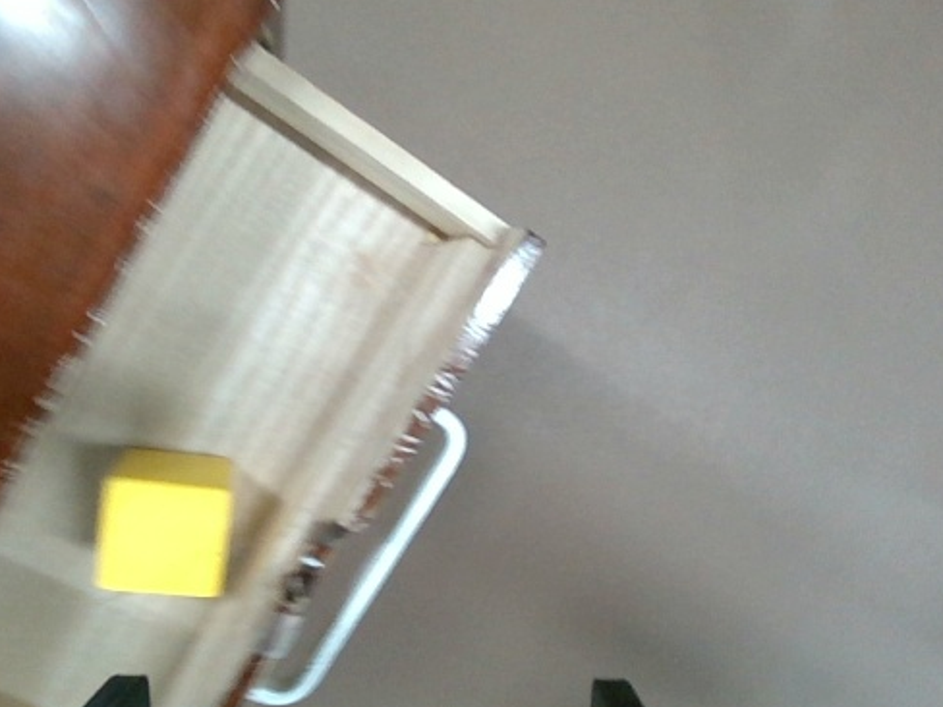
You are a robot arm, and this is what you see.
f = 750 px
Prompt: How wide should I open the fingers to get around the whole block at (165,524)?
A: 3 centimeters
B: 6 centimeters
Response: B

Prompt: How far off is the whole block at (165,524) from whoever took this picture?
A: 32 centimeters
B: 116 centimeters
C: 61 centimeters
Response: A

